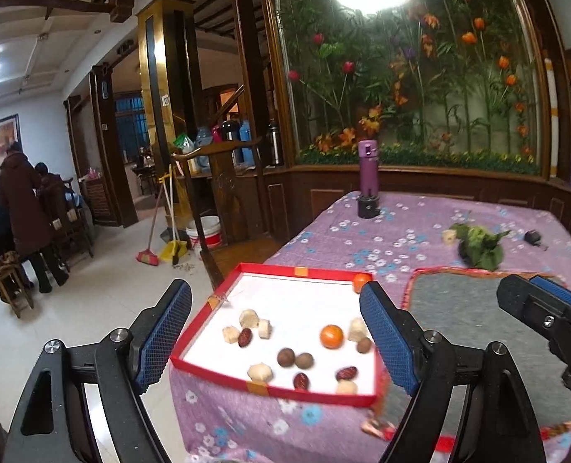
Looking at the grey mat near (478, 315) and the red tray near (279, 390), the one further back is the grey mat.
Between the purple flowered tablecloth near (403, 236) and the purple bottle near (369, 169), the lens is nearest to the purple flowered tablecloth.
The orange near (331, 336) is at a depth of 31.8 cm.
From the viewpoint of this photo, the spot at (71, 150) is 340.7 cm away.
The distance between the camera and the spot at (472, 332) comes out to 29.1 cm.
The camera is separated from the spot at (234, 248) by 126.1 cm.
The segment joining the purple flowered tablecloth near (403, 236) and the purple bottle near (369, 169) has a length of 26.1 cm.
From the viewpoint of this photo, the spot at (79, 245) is 248.6 cm away.
